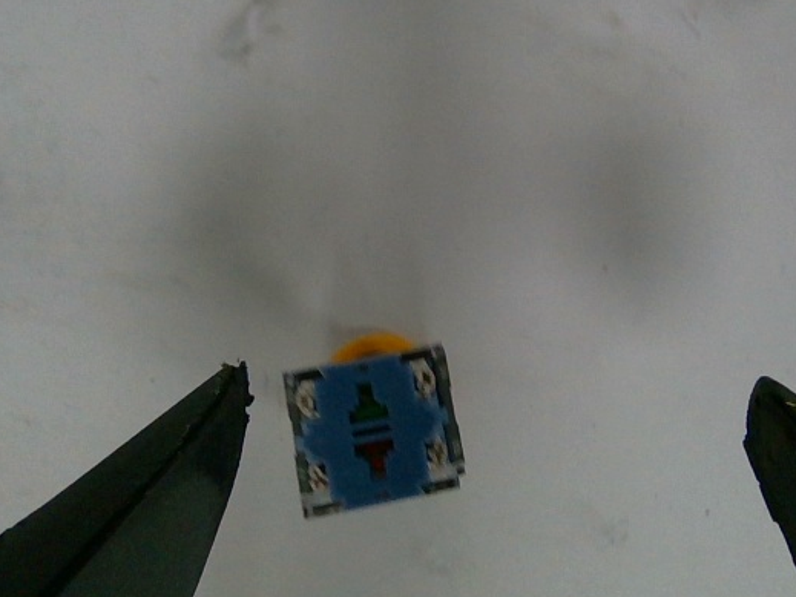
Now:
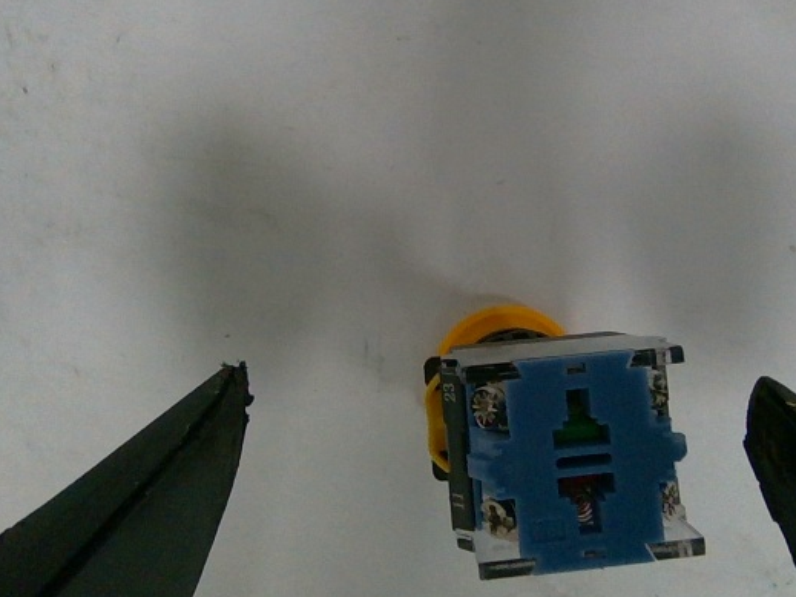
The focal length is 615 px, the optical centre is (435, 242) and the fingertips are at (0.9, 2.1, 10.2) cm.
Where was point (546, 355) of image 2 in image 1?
[348, 361]
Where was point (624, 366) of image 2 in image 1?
[396, 364]
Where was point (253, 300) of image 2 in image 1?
[172, 349]
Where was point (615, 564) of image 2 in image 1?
[396, 499]
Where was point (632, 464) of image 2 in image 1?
[405, 430]
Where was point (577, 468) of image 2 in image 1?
[368, 437]
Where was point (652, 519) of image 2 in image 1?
[420, 466]
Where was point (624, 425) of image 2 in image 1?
[397, 405]
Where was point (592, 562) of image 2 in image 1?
[381, 500]
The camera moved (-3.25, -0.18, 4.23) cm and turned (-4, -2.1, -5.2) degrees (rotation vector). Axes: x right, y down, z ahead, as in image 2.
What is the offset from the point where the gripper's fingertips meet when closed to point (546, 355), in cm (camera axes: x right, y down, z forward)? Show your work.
Match in image 1: (348, 361)
Lens distortion: small
Without the rotation = (348, 361) rotated by (4, 2.1, 5.2) degrees = (363, 309)
Parallax in x = 363 - 546 = -183 px
Pixels from centre = 363 - 435 = -72 px
Depth = (focal length · move right - pixels from centre · move ahead) / parallax = (615 · (-3.25) - (-72) · 4.23) / (-183) = (-1998.75 - (-304.56)) / (-183) = -1694.19 / (-183) = 9.3 cm
Right of the camera = (x - centre x) · depth / focal length = (546 - 435) · 9.3 / 615 = 1.7 cm
Down from the camera = (y - centre y) · depth / focal length = (355 - 242) · 9.3 / 615 = 1.7 cm
Offset = (right, down, depth) - fingertips = (1.7, 1.7, 9.3) - (0.9, 2.1, 10.2) = (0.8, -0.4, -0.9) cm
Would closing now pinch that exact spot? yes
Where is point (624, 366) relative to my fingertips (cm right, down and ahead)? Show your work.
Match in image 1: (396, 364)
Lens distortion: small
Without the rotation = (396, 364) rotated by (4, 2.1, 5.2) degrees = (410, 317)
Parallax in x = 410 - 624 = -214 px
Pixels from centre = 410 - 435 = -25 px
Depth = (focal length · move right - pixels from centre · move ahead) / parallax = (615 · (-3.25) - (-25) · 4.23) / (-214) = (-1998.75 - (-105.75)) / (-214) = -1893 / (-214) = 8.8 cm
Right of the camera = (x - centre x) · depth / focal length = (624 - 435) · 8.8 / 615 = 2.7 cm
Down from the camera = (y - centre y) · depth / focal length = (366 - 242) · 8.8 / 615 = 1.8 cm
Offset = (right, down, depth) - fingertips = (2.7, 1.8, 8.8) - (0.9, 2.1, 10.2) = (1.8, -0.3, -1.4) cm
Would closing now pinch that exact spot? maybe
